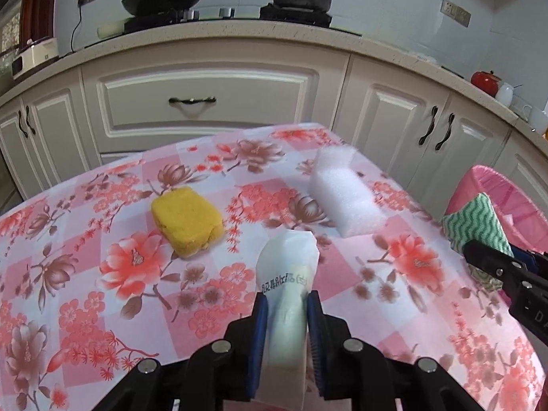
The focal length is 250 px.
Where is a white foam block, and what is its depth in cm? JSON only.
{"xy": [346, 197], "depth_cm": 24.9}
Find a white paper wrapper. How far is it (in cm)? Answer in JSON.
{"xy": [286, 280], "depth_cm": 11.9}
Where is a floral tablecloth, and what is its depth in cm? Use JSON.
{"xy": [89, 296], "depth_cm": 16.5}
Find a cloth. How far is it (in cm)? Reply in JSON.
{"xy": [476, 221], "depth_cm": 14.3}
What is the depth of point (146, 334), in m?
0.159
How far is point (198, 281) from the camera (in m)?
0.197
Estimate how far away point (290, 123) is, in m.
0.578
